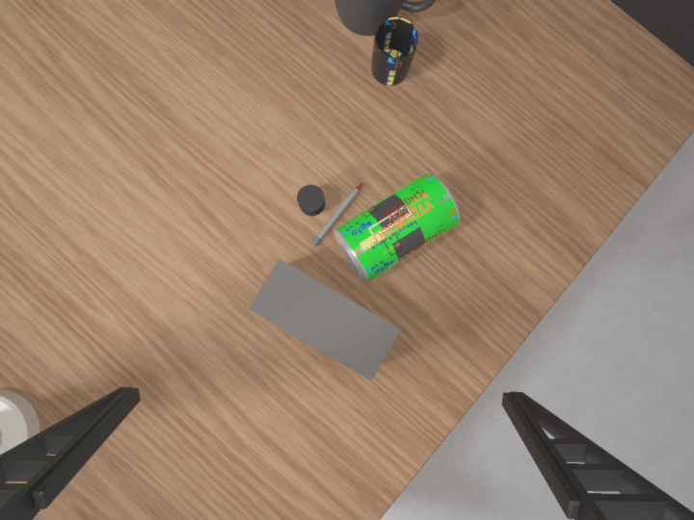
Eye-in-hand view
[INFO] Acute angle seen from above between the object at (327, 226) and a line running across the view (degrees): 52
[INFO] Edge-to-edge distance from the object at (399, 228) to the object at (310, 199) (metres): 0.030
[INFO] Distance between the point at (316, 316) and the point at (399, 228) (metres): 0.119
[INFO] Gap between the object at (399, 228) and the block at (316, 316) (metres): 0.024
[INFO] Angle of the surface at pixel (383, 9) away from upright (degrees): 3
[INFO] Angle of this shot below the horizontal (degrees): 85
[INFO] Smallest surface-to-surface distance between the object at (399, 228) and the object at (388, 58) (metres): 0.121
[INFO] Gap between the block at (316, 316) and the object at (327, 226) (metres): 0.034
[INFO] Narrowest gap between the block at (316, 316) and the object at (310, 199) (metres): 0.060
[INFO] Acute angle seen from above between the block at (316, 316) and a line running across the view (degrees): 30
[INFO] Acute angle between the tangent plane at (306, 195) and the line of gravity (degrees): 90
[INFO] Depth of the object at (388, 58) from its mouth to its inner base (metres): 0.052
